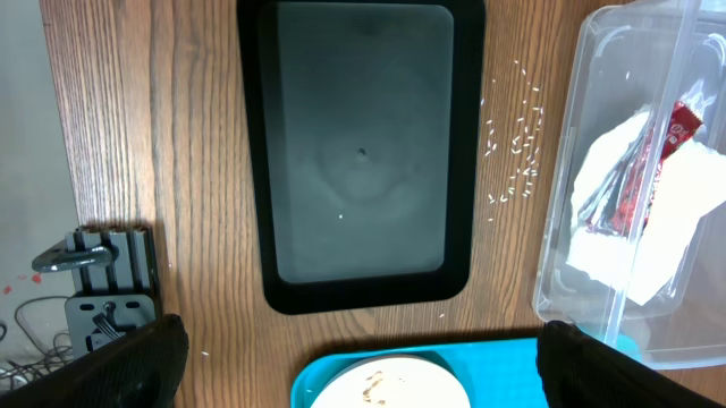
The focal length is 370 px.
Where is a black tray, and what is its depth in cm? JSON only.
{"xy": [361, 68], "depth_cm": 31.6}
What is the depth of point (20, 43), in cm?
85.2
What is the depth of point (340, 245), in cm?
35.4
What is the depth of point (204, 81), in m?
0.299
